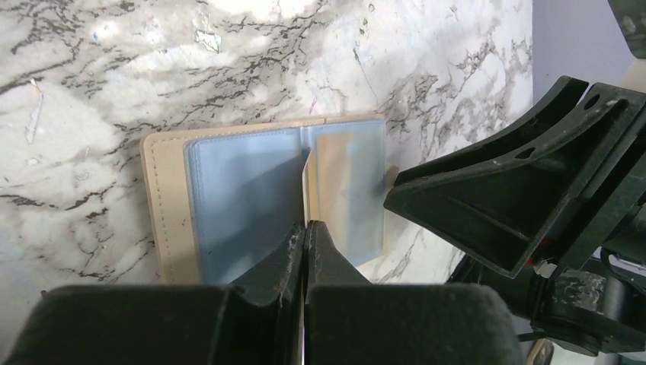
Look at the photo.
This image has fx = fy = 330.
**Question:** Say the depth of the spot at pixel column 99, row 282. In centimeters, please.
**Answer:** 12.3 cm.

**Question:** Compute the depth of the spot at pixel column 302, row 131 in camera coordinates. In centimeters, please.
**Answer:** 17.4 cm.

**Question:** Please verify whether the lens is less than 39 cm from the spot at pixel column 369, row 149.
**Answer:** Yes.

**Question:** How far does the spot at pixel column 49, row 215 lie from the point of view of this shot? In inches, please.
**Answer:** 4.4 in.

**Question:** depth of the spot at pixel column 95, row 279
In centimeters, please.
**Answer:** 12.2 cm.

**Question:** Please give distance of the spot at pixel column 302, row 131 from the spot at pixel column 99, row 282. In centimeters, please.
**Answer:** 11.0 cm.

